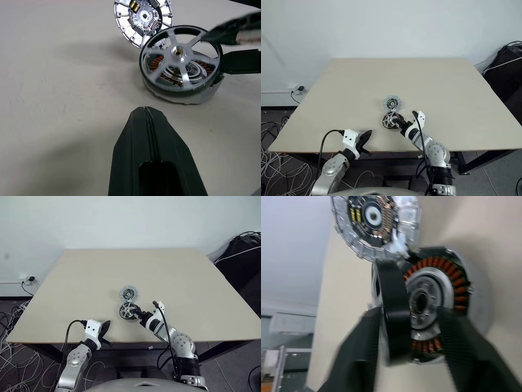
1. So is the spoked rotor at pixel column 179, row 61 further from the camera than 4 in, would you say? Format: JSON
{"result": true}
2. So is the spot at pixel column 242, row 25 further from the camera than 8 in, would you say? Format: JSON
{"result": false}
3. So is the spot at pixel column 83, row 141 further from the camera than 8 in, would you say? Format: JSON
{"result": false}
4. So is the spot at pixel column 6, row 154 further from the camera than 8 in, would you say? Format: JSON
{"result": false}
